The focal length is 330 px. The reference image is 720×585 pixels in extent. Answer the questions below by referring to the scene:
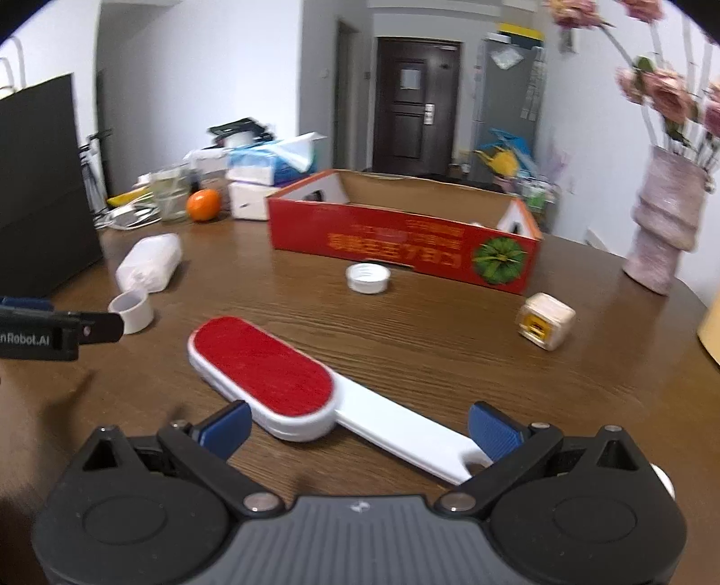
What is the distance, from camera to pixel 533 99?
210.4 centimetres

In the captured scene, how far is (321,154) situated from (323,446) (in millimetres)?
3386

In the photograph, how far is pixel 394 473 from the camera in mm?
182

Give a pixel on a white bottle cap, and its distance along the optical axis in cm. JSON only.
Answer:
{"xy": [368, 277], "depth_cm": 33.9}

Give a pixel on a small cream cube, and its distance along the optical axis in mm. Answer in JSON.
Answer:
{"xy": [544, 320], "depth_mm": 269}

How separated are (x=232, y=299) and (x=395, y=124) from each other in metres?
4.698

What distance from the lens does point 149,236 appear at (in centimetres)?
48.9

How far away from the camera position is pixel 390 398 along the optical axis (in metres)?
0.231

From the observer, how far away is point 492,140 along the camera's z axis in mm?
2386

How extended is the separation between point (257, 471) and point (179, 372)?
11.4 centimetres

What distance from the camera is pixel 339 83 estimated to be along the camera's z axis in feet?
9.873

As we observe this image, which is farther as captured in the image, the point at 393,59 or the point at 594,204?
the point at 393,59

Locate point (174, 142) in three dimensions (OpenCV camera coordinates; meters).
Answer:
(-1.927, -1.882, 2.677)

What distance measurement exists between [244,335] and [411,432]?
135 mm

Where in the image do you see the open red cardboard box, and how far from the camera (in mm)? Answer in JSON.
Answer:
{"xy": [405, 243], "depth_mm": 367}

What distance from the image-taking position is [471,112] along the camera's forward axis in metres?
3.679

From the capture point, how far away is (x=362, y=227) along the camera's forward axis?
370 mm

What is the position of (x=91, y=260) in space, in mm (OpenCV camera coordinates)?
(-433, -103, 398)

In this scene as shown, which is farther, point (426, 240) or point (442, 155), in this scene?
point (442, 155)
